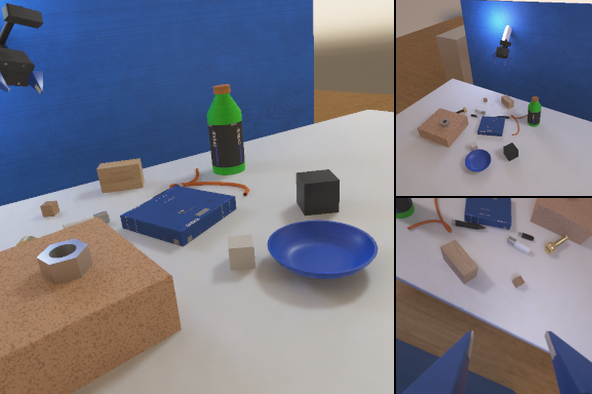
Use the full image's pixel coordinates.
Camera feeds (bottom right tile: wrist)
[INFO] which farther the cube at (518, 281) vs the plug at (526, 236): the plug
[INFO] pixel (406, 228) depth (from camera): 32.6 centimeters
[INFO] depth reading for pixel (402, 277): 29.3 centimeters
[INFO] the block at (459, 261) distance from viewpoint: 27.7 centimeters
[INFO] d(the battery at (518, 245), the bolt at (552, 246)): 9.2 centimeters
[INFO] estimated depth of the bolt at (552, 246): 36.0 centimeters
